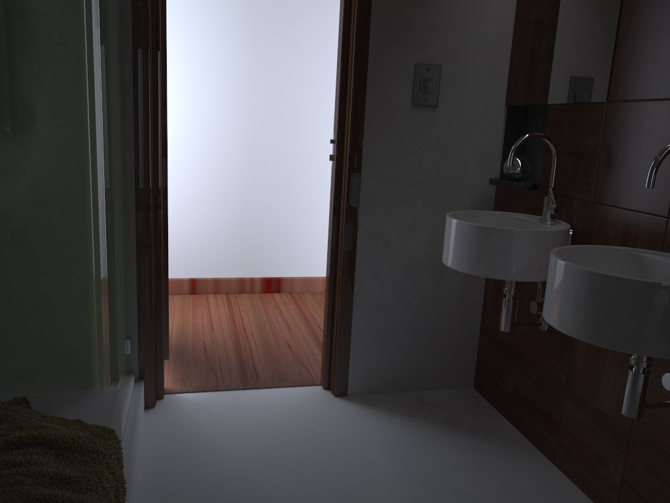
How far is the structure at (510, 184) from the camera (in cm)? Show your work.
Endpoints: (488, 180), (538, 186)
Real size: about 20.1 cm
Size in the image = sqrt((538 - 488)^2 + (186 - 180)^2) = 50 px
Focal length: about 580 px
Distance = focal length * real size / size in the image = 580 * 20.1 / 50 = 233.2 cm
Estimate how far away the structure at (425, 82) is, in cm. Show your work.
Endpoints: (428, 64), (425, 106)
Real size: about 16.8 cm
Size in the image = sqrt((428 - 425)^2 + (106 - 64)^2) = 42 px
Distance = focal length * real size / size in the image = 580 * 16.8 / 42 = 232.0 cm
